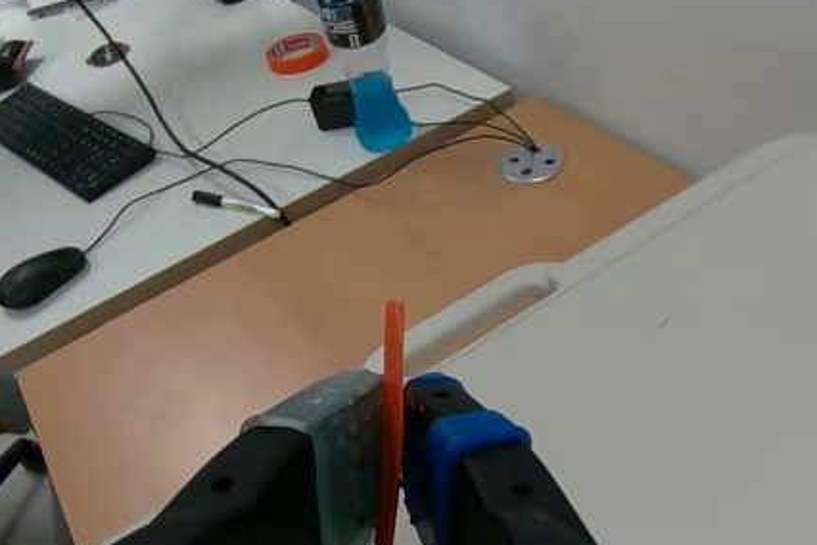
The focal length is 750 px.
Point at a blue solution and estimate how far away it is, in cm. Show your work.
Location: (382, 121)
Edges: (360, 75), (392, 148)
Size in pixels = sqrt((392 - 360)^2 + (148 - 75)^2) = 80 px
Actual size ≈ 8.9 cm
Distance = focal length * actual size / size in pixels = 750 * 8.9 / 80 = 83.4 cm
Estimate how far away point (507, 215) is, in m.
0.808
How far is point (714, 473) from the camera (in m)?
0.324
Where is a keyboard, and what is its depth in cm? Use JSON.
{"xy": [79, 150], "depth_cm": 101.1}
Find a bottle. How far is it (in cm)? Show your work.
Location: (351, 6)
Edges: (340, 55), (386, 42)
Size in pixels = sqrt((386 - 340)^2 + (55 - 42)^2) = 48 px
Actual size ≈ 5.4 cm
Distance = focal length * actual size / size in pixels = 750 * 5.4 / 48 = 84.4 cm
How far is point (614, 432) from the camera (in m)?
0.345
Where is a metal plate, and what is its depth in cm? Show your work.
Location: (522, 167)
Edges: (501, 164), (562, 164)
Size in pixels = 562 - 501 = 61 px
Actual size ≈ 7.1 cm
Distance = focal length * actual size / size in pixels = 750 * 7.1 / 61 = 87.3 cm
